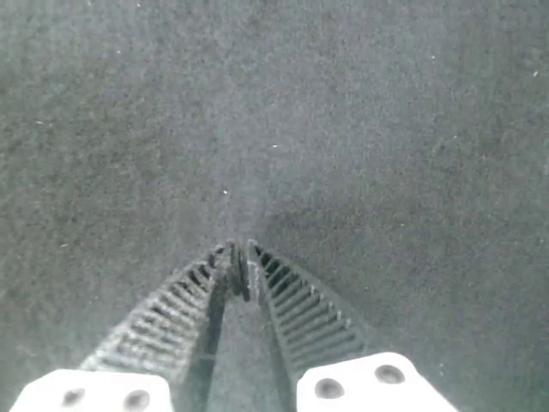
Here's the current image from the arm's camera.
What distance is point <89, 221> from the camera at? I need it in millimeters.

The depth is 146 mm.

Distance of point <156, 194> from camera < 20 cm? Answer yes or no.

yes

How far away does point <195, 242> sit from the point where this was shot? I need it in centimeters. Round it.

Roughly 15 cm from the viewpoint.

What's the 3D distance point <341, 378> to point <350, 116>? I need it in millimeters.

roughly 96 mm

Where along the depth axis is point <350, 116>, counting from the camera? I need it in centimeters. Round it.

Looks like 14 cm.

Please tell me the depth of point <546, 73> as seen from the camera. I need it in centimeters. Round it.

About 14 cm from the camera.

